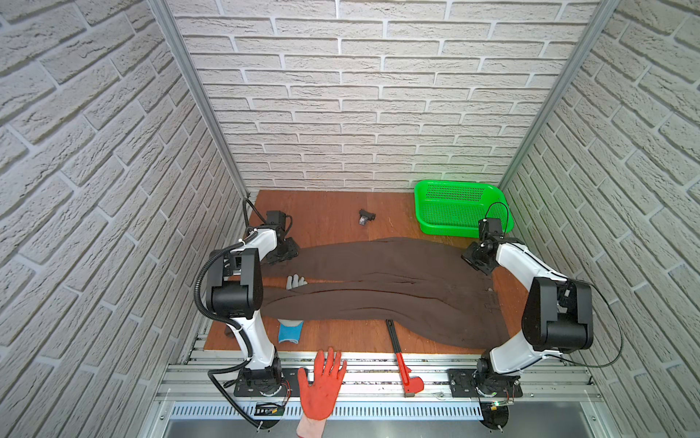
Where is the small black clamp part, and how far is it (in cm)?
(364, 216), 114.1 cm
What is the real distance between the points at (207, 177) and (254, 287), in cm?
64.0
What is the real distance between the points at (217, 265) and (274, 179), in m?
0.76
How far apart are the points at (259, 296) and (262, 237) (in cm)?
17.0
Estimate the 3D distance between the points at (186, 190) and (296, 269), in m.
0.45
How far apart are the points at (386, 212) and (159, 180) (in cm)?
81.1
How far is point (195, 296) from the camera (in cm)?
46.4
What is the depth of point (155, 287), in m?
0.72
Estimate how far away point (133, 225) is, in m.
0.64
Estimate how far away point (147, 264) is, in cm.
68.8
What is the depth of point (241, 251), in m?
0.56
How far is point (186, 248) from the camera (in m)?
0.85
